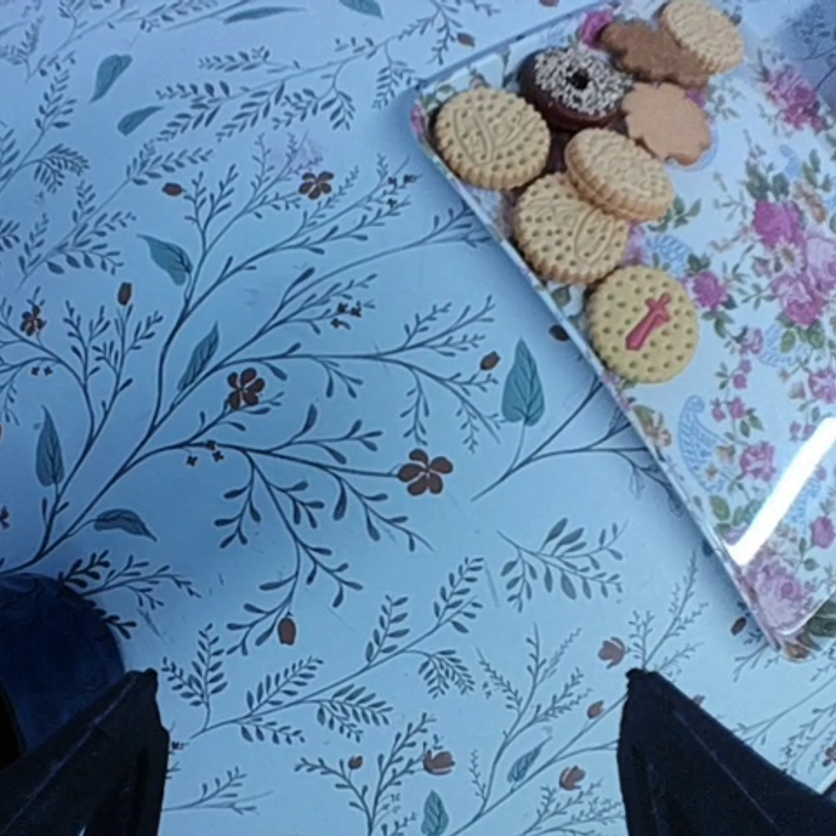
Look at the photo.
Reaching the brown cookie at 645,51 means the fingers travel 121 millimeters to the right, 143 millimeters up and 221 millimeters forward.
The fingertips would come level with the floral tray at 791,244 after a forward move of 180 millimeters.
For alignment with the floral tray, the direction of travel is right.
